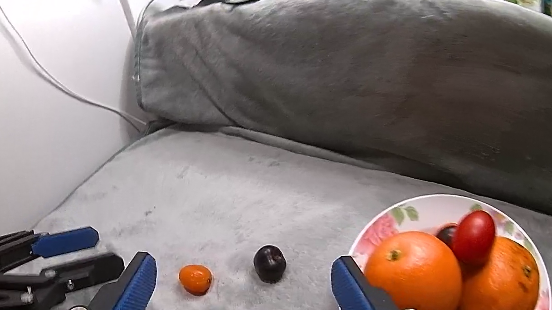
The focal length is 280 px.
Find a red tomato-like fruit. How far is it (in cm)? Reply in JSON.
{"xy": [472, 243], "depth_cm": 11.6}
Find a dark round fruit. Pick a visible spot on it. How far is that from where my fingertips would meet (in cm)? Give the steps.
Where the fingertips would meet: at (243, 261), depth ~ 12.9 cm
Dark round fruit: at (271, 265), depth ~ 21.1 cm
Ahead = object depth - fingertip depth = 21.1 - 12.9 = 8.2 cm
Right of the fingertips ~ 2.2 cm
Down from the fingertips ~ 2.7 cm
Distance = sqrt(ahead**2 + right**2 + down**2) = sqrt(8.2**2 + 2.2**2 + 2.7**2) = 8.9 cm
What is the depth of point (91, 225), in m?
0.328
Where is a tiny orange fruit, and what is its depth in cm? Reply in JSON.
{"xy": [195, 278], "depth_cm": 22.0}
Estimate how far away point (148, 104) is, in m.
0.433
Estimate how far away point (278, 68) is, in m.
0.293
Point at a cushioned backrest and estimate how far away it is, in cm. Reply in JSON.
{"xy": [409, 71], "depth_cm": 20.3}
